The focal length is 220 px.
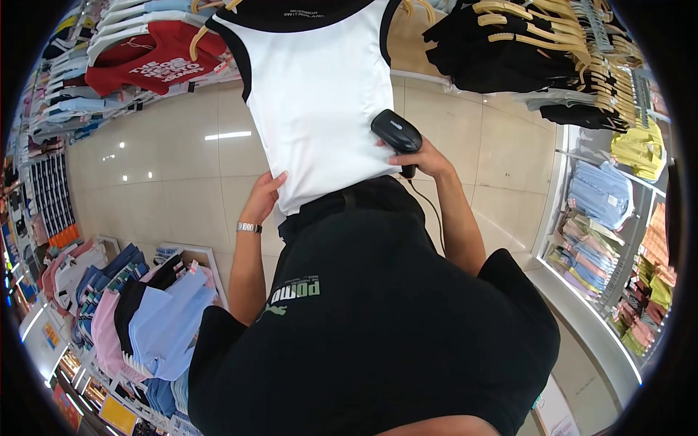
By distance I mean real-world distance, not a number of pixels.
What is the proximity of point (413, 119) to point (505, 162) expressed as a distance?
2.542ft

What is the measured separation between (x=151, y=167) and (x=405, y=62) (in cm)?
184.7

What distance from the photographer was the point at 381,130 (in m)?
0.391

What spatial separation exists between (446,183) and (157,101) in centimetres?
161.1

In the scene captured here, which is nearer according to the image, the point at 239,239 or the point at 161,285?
the point at 239,239

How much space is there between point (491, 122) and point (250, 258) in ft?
5.168

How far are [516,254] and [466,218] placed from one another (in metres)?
1.615

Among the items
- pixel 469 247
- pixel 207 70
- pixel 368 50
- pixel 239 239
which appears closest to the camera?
pixel 368 50

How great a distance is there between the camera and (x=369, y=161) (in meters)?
0.459

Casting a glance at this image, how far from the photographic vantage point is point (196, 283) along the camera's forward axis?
3.540 ft

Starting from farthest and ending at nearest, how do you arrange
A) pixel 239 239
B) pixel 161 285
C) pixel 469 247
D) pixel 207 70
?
pixel 161 285
pixel 207 70
pixel 239 239
pixel 469 247

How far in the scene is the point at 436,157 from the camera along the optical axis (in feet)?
1.326

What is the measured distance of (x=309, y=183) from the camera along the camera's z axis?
47.5cm

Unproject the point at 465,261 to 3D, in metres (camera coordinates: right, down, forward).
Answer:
(0.249, 0.091, 0.394)

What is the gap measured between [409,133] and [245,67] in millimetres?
318

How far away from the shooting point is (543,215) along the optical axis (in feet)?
4.454

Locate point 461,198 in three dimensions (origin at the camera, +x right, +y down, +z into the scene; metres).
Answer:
(0.247, -0.038, 0.412)

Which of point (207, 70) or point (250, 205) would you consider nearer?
point (250, 205)

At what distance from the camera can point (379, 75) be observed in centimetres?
35.3

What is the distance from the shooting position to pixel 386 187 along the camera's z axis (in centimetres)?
56.0

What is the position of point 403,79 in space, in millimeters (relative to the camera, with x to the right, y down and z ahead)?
(355, -791, 1080)

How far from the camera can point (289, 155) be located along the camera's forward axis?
43.3 cm
